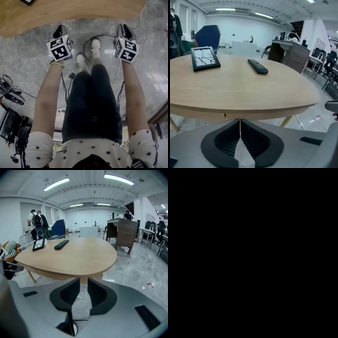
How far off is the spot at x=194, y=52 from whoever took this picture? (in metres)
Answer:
Around 0.212m.
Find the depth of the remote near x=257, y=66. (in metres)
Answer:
Around 0.293m.
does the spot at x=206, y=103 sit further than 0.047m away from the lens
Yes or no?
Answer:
Yes.
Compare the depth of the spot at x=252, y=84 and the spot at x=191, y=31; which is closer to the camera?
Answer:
The spot at x=252, y=84.
